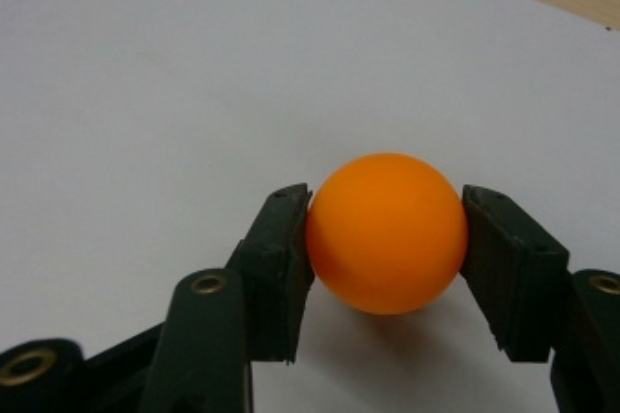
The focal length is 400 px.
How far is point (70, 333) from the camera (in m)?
0.118
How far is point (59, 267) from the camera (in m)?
0.128
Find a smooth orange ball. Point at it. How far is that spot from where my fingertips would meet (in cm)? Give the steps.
Where the fingertips would meet: at (383, 216), depth ≈ 11.2 cm
Smooth orange ball: at (386, 218), depth ≈ 7.6 cm
Ahead = object depth − fingertip depth = 7.6 − 11.2 = -3.6 cm
Right of the fingertips ≈ -0.2 cm
Down from the fingertips ≈ -0.2 cm
Straight-line distance = √(ahead² + right² + down²) = √((-3.6)² + (-0.2)² + (-0.2)²) = 3.6 cm
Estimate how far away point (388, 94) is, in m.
0.168
